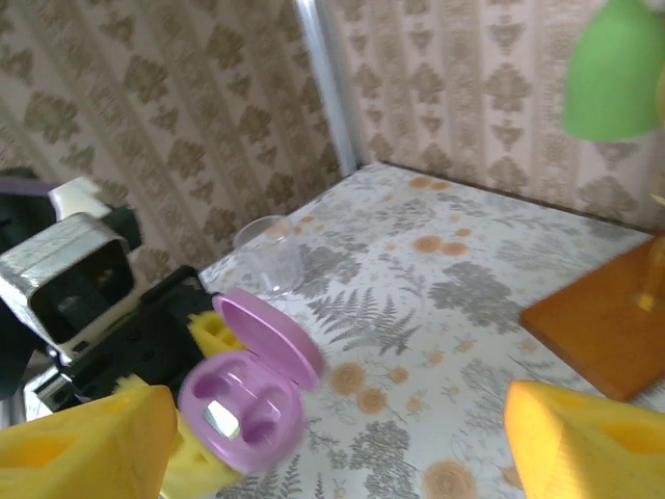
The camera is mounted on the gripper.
**Guess how far the case at (244, 405) is from the lens.**
Approx. 16.7 cm.

**the spot at pixel (440, 339) vs the spot at pixel (19, 220), which is further away**
The spot at pixel (440, 339).

**How much greater is the camera distance to the spot at pixel (169, 251) than to the spot at pixel (299, 378)?**
Approx. 56.0 cm.

**The spot at pixel (645, 358): more than 60 cm from the lens or not?**
Nope.

**i need the depth for the spot at pixel (195, 89)**
Approx. 66.5 cm.

**Please report the distance between the lens and the spot at pixel (115, 317).**
Approx. 20.8 cm.

